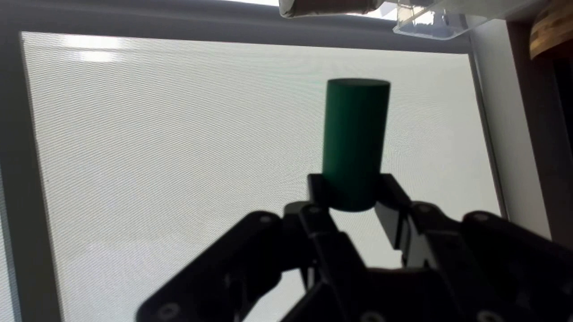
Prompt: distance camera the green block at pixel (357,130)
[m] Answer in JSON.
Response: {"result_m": 0.138}

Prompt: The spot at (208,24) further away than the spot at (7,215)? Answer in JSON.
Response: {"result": true}

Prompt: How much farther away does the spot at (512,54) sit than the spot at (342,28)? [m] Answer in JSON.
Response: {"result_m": 0.122}

